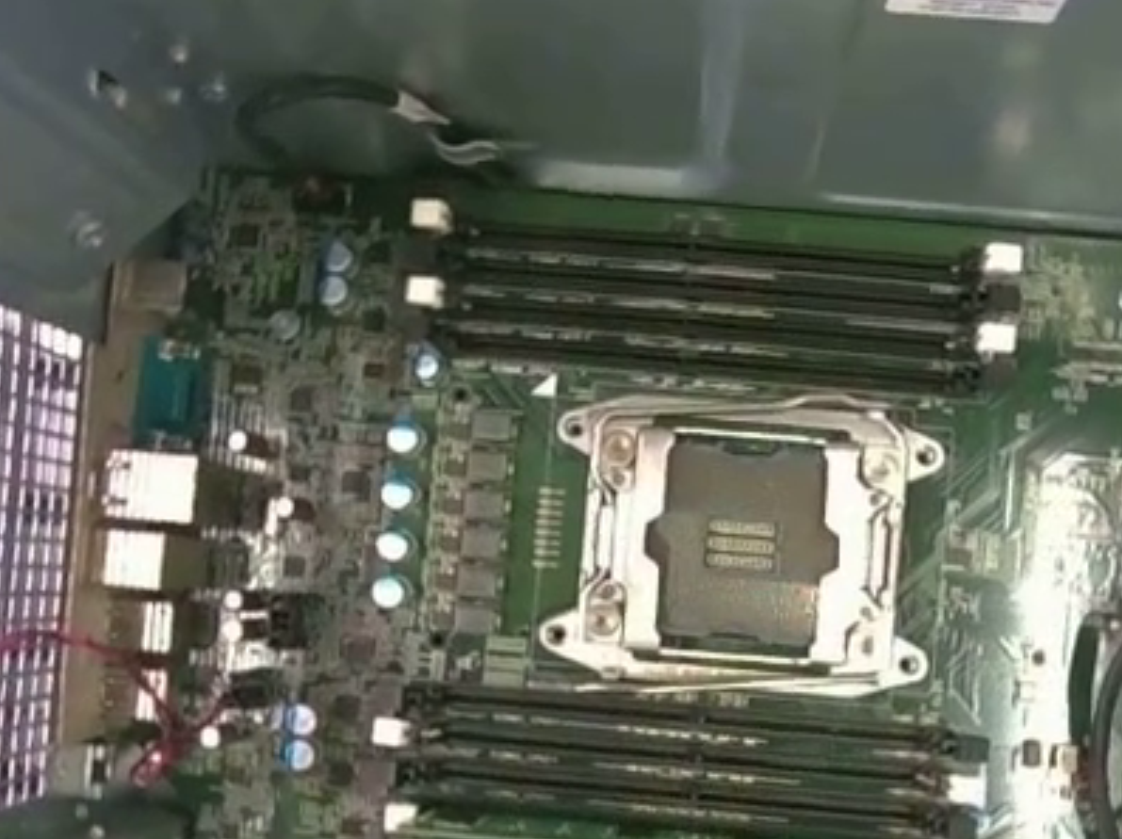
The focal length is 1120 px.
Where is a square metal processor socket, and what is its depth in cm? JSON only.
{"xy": [744, 538], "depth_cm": 29.8}
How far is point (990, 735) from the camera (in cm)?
29.8
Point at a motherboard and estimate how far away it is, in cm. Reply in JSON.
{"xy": [623, 566], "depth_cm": 29.5}
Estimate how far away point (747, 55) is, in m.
0.222
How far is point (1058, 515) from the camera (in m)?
0.298
